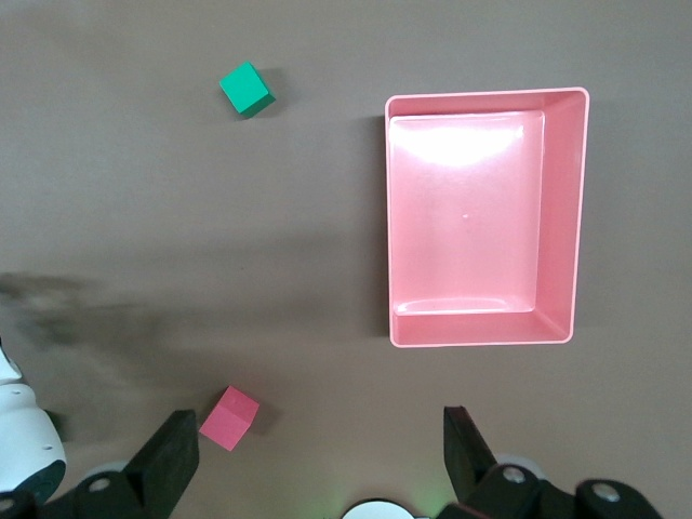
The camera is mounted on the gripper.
Q1. What's the spatial distance between the pink tray at (487,164) and the green foam cube at (243,85)?
A1. Approx. 354 millimetres

Q2. Would a ruler show the pink tray as wider than 560 millimetres? Write 1 for yes and 0 for no.
A2. 0

Q3. How wide is the green foam cube from the gripper's point of view?
A3. Approx. 49 millimetres

